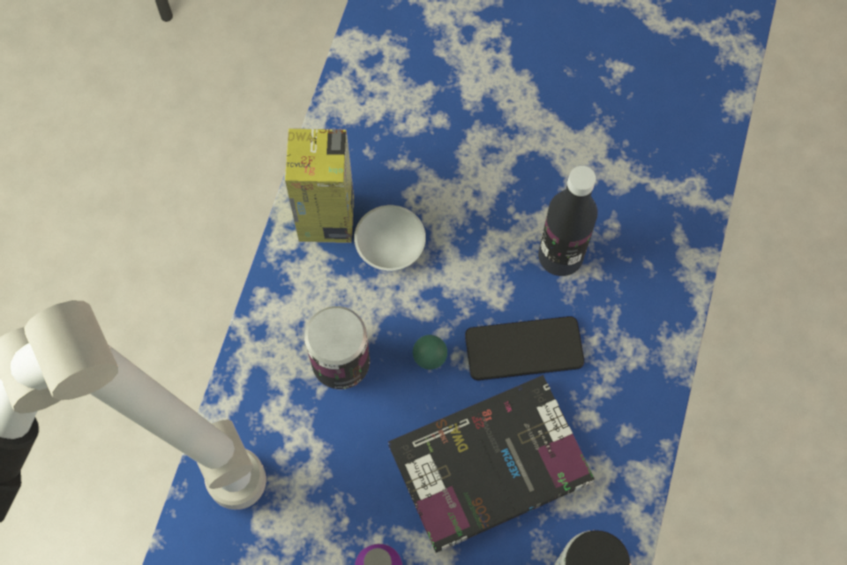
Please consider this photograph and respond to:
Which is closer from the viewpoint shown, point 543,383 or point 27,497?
point 543,383

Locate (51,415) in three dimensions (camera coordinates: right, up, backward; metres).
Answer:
(-0.738, -0.264, -2.496)

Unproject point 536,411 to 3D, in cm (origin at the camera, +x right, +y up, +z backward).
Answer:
(14.0, -15.9, -155.0)

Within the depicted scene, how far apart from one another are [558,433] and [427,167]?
1.329 ft

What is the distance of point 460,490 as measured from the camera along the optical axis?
59.62 inches

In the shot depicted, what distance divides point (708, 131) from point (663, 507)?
0.523m

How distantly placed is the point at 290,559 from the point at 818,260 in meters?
1.535

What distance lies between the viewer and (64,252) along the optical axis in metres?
2.622

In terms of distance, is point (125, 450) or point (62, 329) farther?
point (125, 450)

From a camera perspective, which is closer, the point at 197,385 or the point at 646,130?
the point at 646,130

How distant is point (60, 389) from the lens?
95.7 cm

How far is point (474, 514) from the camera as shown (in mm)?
1504

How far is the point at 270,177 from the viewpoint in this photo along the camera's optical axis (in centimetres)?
268.7

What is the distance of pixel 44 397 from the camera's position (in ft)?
3.600

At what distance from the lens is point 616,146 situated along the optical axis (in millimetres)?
1705

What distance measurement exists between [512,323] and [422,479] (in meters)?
0.234

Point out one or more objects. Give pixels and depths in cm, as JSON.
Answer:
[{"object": "book", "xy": [490, 463], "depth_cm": 152.6}, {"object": "bowl", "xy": [390, 237], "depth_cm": 165.1}]

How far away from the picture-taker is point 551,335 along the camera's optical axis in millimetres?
1598
